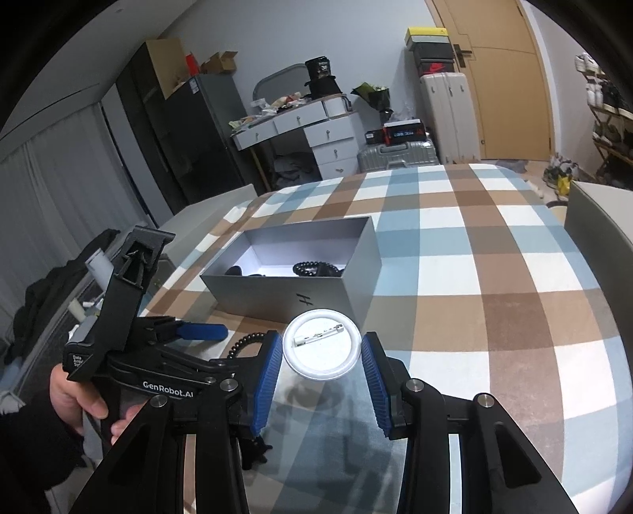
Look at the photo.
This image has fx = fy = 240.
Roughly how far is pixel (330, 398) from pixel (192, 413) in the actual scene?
I get 5.0 inches.

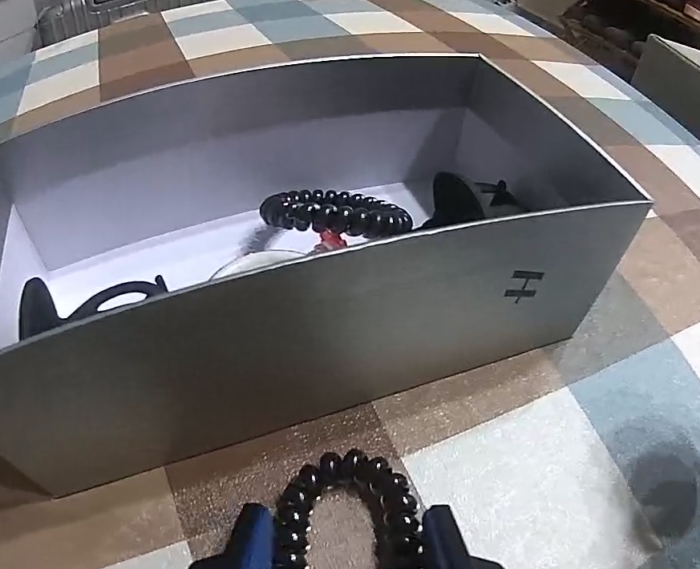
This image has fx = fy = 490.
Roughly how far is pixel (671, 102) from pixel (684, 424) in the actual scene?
I get 14.5 inches.

